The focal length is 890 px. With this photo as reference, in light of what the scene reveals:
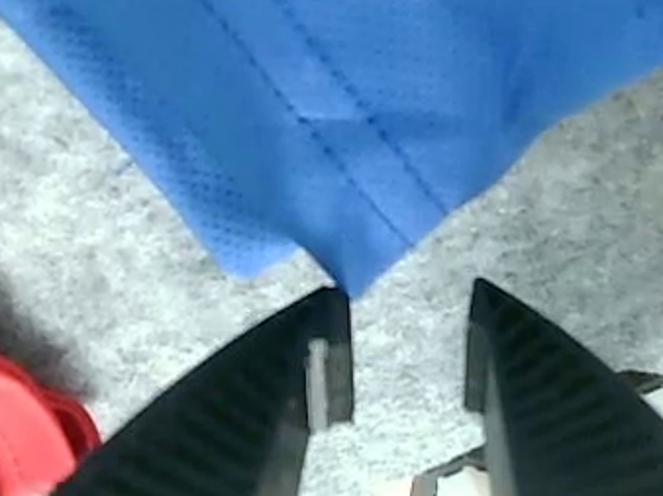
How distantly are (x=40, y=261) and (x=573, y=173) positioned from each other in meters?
0.096

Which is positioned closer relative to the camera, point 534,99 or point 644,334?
point 534,99

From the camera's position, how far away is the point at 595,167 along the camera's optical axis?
16.0 centimetres

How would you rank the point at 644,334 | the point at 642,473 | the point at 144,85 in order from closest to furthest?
the point at 642,473, the point at 144,85, the point at 644,334

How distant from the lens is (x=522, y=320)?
11.9cm

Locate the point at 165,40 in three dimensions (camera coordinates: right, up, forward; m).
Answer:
(-0.023, 0.029, 0.122)

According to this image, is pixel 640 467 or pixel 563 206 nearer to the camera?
pixel 640 467

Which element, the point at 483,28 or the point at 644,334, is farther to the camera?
the point at 644,334

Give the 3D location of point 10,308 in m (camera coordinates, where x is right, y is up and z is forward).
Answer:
(-0.058, -0.011, 0.169)

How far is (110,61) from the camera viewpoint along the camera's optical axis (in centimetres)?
12.3

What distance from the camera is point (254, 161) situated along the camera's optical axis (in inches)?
5.40

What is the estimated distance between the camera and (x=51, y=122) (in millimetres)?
130

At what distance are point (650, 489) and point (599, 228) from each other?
3.80 inches

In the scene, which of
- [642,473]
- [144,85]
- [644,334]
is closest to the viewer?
[642,473]

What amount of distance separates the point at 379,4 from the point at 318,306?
0.043 meters

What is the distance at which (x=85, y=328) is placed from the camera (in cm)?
17.7

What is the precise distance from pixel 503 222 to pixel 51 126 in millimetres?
84

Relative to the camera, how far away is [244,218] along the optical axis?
14.4cm

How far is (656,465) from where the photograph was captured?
9.1 cm

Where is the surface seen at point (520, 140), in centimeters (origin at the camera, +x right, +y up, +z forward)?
(3.1, 1.8, 14.5)

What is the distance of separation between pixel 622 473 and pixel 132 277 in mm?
101

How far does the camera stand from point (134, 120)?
0.425 feet
